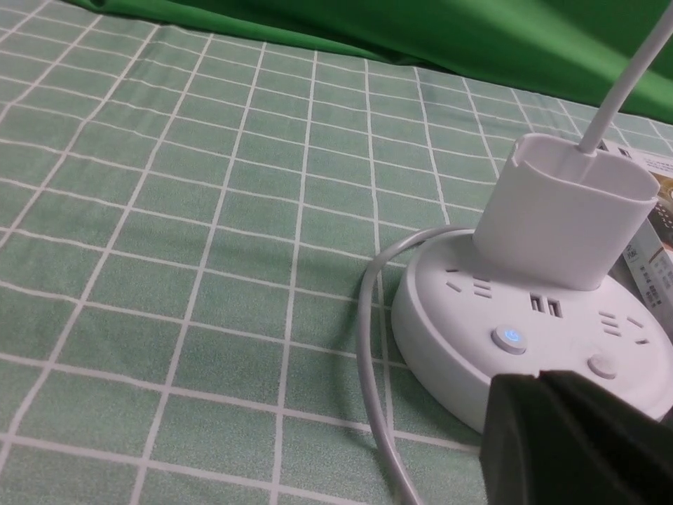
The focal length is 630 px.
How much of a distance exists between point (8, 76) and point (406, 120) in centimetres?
30.4

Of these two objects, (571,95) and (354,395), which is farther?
(571,95)

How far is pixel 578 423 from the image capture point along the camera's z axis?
0.330 feet

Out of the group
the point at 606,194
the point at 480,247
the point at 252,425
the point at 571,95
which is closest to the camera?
the point at 252,425

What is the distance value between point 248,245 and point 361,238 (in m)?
0.071

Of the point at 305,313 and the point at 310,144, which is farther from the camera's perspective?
the point at 310,144

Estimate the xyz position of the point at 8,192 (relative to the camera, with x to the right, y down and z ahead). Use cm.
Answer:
(-18.3, -3.4, 34.4)

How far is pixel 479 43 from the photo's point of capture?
601 millimetres

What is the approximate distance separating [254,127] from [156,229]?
5.68 inches

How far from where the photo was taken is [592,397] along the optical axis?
10.6 centimetres

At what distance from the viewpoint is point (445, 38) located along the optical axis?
600 mm

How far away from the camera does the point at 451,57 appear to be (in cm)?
61.2

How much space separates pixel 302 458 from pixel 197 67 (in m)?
0.368

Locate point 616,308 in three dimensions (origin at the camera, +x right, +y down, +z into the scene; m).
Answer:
(0.141, 0.029, 0.332)

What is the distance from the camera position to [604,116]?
12.79 inches

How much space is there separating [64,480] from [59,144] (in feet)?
0.779

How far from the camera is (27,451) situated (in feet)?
0.756

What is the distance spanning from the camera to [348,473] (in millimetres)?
256

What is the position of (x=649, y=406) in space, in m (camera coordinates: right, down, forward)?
(0.135, 0.067, 0.284)

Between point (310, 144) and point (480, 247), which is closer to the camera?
point (480, 247)

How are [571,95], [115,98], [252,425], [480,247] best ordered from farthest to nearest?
[571,95] > [115,98] > [480,247] > [252,425]

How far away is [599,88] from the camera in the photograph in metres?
0.621

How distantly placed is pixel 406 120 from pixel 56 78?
0.272m
